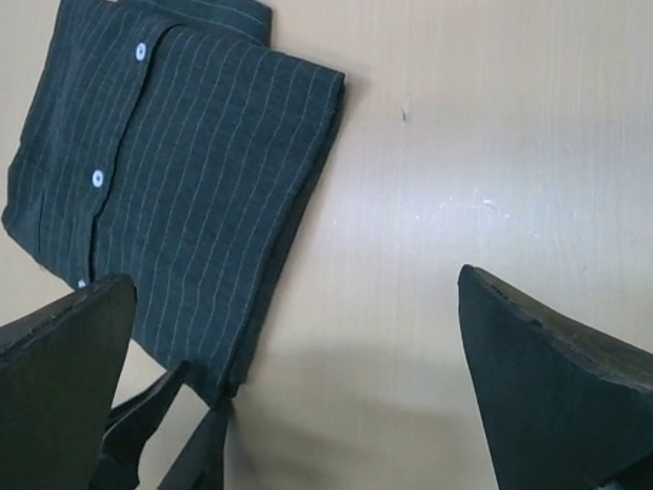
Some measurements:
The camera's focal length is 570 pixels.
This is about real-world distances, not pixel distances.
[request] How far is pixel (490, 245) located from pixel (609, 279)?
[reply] roughly 51 mm
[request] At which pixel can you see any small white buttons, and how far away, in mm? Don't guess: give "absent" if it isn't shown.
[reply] (142, 52), 350 mm
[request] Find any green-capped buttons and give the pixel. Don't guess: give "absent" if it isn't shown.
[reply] absent
